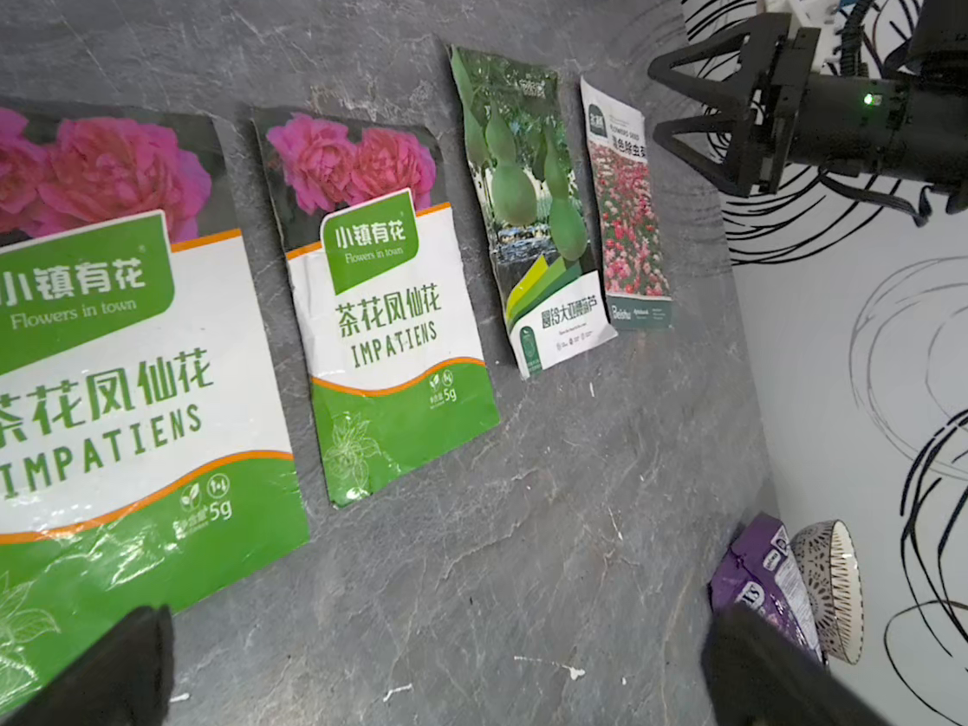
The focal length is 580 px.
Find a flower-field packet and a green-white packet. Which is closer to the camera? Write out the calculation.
Flower-field packet: pixel (46, 294), depth: about 16.1 cm
Green-white packet: pixel (520, 158), depth: about 35.2 cm
Depths: 16.1 < 35.2
Answer: flower-field packet
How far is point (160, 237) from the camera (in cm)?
18.9
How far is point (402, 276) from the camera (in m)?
0.264
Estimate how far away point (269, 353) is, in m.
0.216
